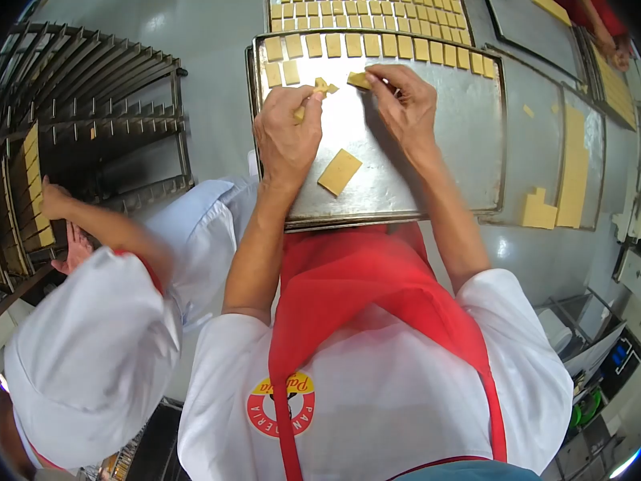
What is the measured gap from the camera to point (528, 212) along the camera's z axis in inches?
18.57

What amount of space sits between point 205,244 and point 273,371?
34.9cm

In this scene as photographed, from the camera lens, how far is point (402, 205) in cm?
40.7

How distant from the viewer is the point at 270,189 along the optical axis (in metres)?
0.30

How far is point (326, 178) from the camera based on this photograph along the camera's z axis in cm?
37.8

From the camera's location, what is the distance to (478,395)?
0.494 ft

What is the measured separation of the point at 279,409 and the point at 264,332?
12.4 cm

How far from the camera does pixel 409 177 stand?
390 millimetres

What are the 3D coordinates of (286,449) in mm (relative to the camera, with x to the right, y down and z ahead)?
(-27, 164, 141)

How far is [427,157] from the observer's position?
0.947 feet

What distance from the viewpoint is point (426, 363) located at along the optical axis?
18.8 cm

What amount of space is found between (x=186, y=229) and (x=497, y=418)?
1.848 ft

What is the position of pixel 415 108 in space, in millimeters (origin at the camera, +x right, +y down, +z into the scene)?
(111, -156, 245)

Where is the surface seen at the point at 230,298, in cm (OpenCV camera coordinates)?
(-13.6, 8.7, 35.0)

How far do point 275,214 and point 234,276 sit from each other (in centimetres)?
11.8

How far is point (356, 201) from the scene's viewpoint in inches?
15.58
